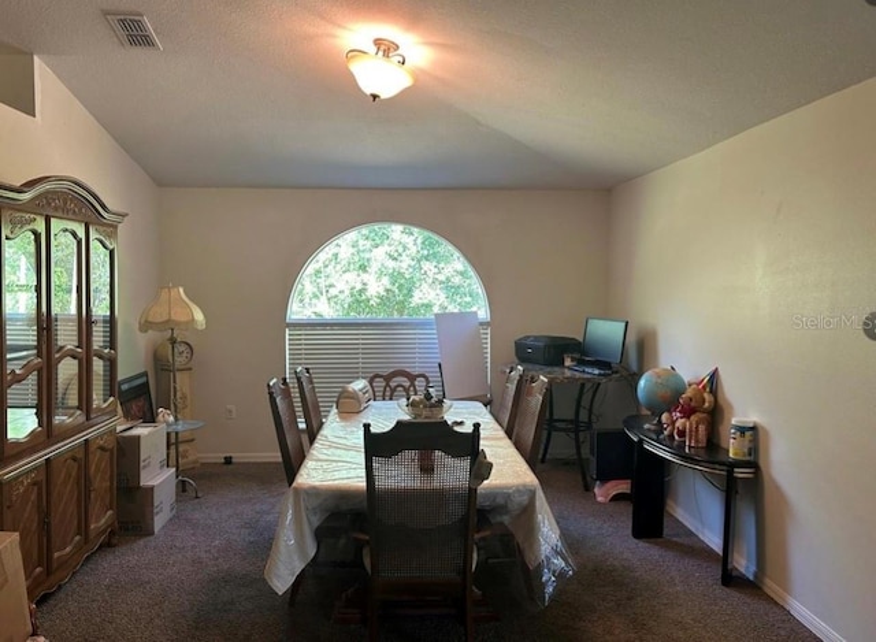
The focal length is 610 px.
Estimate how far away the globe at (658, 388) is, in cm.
366.2
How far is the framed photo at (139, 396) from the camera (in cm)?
456.6
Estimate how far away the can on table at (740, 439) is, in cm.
308.6
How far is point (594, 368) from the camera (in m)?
4.621
